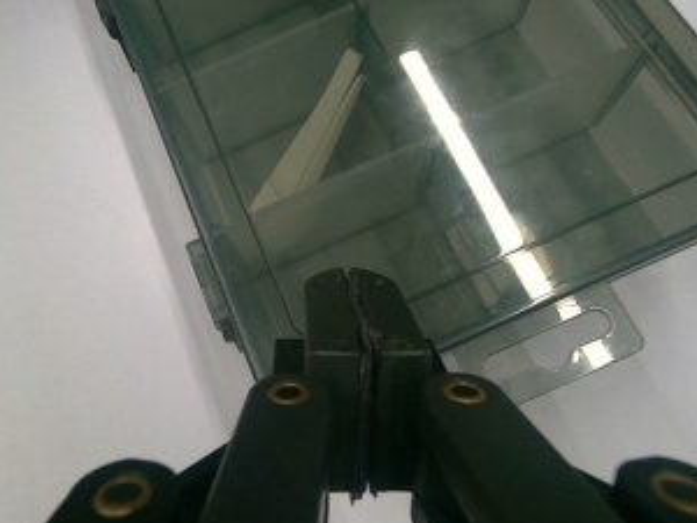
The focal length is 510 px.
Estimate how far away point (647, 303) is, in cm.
15.2
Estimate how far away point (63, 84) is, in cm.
20.0
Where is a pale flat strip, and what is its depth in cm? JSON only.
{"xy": [312, 133], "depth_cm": 15.2}
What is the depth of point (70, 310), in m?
0.173
